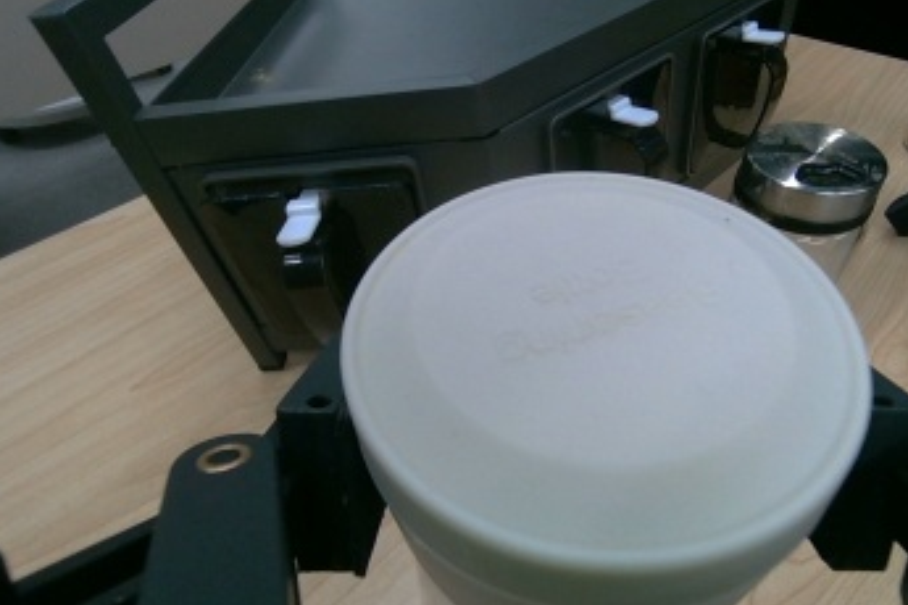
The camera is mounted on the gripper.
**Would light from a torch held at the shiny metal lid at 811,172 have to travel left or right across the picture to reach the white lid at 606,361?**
Left

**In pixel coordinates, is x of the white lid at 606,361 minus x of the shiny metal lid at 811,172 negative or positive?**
Negative

